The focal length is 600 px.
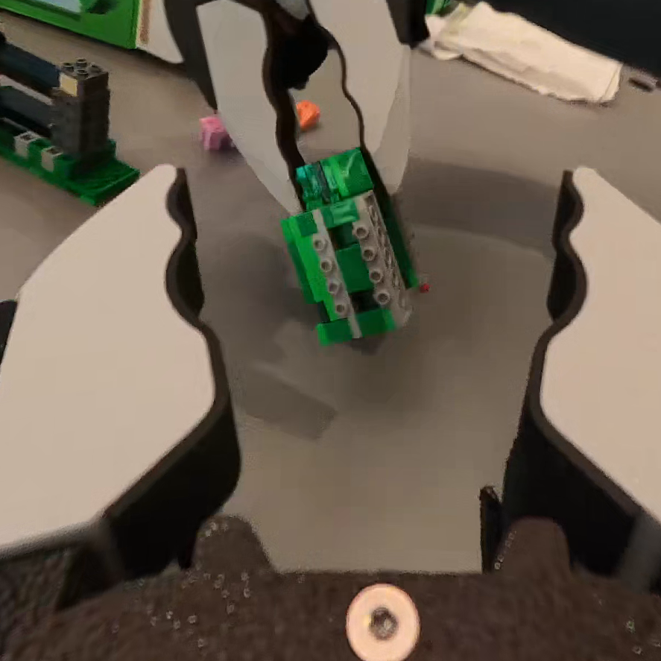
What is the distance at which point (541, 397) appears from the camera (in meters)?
0.075

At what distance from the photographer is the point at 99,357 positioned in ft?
0.274

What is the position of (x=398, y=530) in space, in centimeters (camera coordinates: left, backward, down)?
(-2.4, -22.1, 6.3)

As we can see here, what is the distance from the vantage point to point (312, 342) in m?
0.270

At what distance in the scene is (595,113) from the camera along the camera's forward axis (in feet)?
1.911

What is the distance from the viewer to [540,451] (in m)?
0.075

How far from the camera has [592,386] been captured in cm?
7.6

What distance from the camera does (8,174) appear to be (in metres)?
0.294

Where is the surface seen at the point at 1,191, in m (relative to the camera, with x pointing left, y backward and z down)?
(0.153, -0.286, -0.069)

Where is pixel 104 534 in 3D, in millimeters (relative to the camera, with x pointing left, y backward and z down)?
(22, -68, 19)

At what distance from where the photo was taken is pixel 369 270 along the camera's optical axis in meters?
0.206

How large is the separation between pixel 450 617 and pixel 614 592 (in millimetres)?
14

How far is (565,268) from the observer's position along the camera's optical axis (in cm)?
9.7
